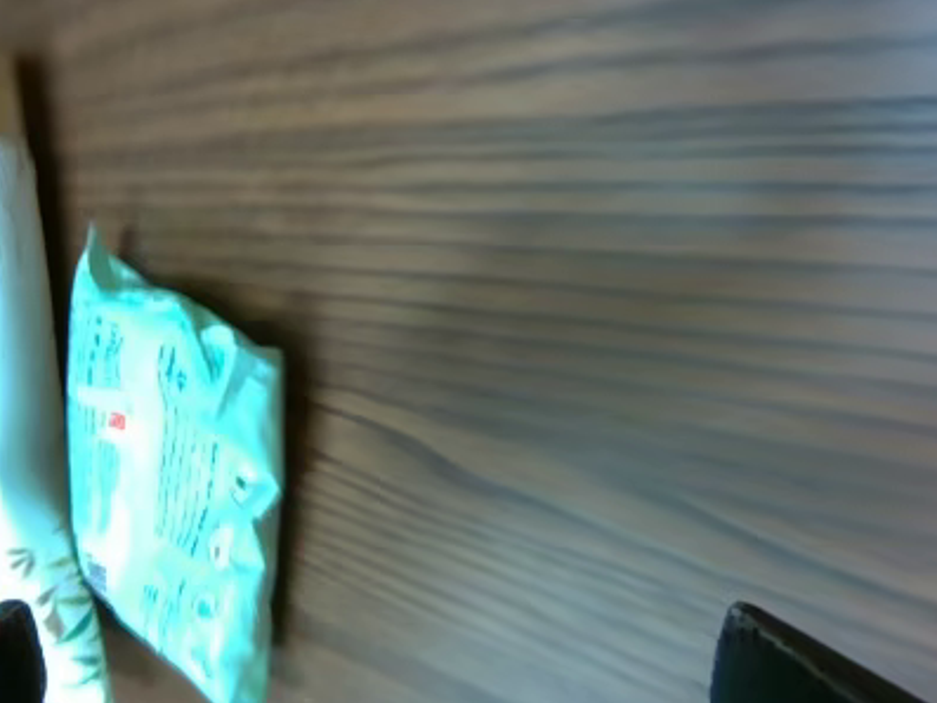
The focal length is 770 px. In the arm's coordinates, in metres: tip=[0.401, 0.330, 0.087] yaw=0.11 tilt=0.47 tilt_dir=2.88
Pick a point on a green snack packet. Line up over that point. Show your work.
Green snack packet: pixel (173, 380)
Going straight down, the gripper lands at: (550, 417)
Offset right in the picture ≈ -0.090 m
Offset up in the picture ≈ 0.004 m
Picture right, in the arm's axes = (cos(yaw), sin(yaw)) = (cos(0.11), sin(0.11)) = (0.994, 0.110)
Picture up, in the arm's axes = (-sin(yaw), cos(yaw)) = (-0.110, 0.994)
Move = offset right * picture right + offset up * picture up = -0.090 * (0.994, 0.110) + 0.004 * (-0.110, 0.994) = (-0.090, -0.006) m
Target = tip + move = (0.401, 0.330) + (-0.090, -0.006) = (0.311, 0.324) m
Distance to move = sqrt((-0.090)^2 + (-0.006)^2) = 0.090 m
Lined up to begin with (within 0.02 m)? 0.090 >= 0.02, so no
